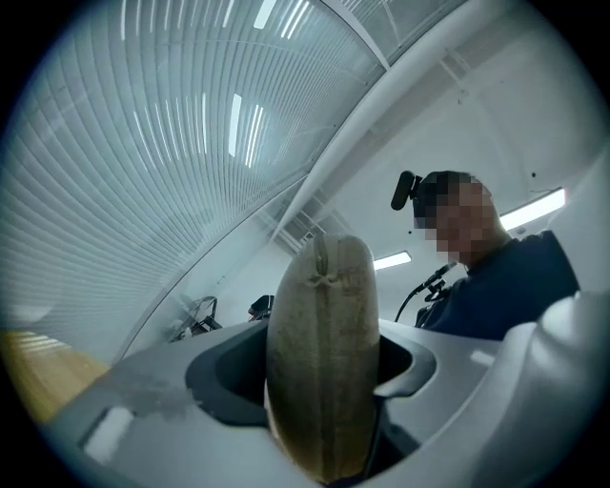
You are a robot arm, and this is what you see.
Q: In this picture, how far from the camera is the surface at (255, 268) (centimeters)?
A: Approximately 310.3 centimeters.
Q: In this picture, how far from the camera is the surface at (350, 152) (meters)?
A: Approximately 1.911 meters.
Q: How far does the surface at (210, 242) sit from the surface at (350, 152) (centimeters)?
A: Approximately 217.9 centimeters.
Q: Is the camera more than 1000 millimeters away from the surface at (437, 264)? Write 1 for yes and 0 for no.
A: 1
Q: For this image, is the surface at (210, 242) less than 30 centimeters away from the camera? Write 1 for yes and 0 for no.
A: 0
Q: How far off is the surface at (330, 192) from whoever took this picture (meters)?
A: Approximately 2.633 meters.
